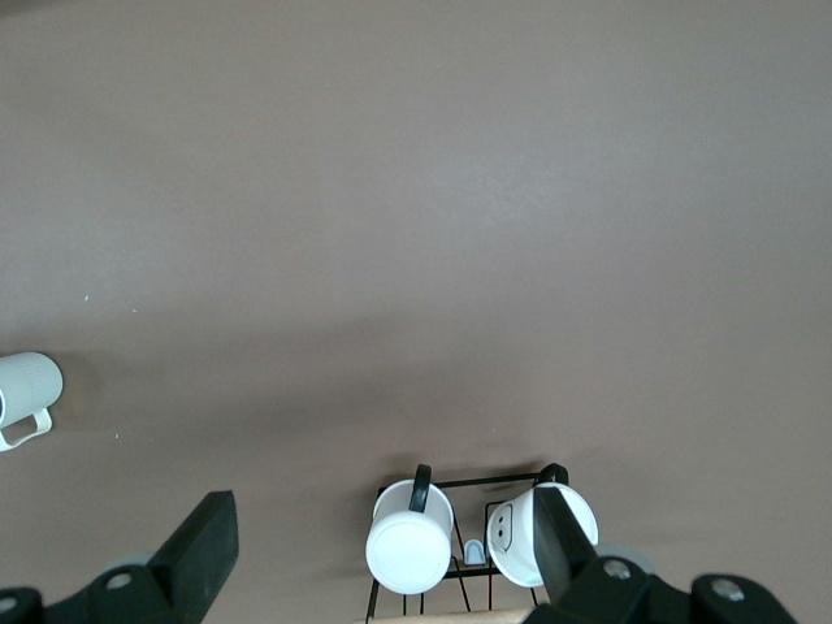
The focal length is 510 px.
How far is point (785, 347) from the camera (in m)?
0.606
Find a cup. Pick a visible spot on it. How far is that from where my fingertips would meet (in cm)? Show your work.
Where the fingertips would meet: pixel (386, 497), depth ~ 16.4 cm
Cup: pixel (408, 542), depth ~ 51.6 cm
Forward = object depth - fingertip depth = 51.6 - 16.4 = 35.2 cm
Right of the fingertips ~ 0.0 cm
Down from the fingertips ~ 17.6 cm
Distance = sqrt(forward**2 + right**2 + down**2) = sqrt(35.2**2 + 0.0**2 + 17.6**2) = 39.4 cm
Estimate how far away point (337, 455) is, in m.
0.646
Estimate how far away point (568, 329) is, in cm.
61.4
